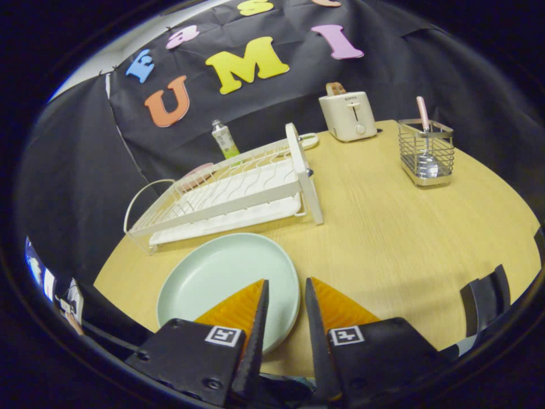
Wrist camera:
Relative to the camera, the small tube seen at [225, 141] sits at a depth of 61.9 cm.
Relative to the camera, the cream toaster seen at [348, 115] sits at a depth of 44.7 cm.
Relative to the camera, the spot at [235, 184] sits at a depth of 50.4 cm.
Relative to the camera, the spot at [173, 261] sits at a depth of 32.2 cm.
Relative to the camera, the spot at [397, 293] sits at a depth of 13.3 cm.
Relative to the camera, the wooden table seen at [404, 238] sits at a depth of 19.2 cm.
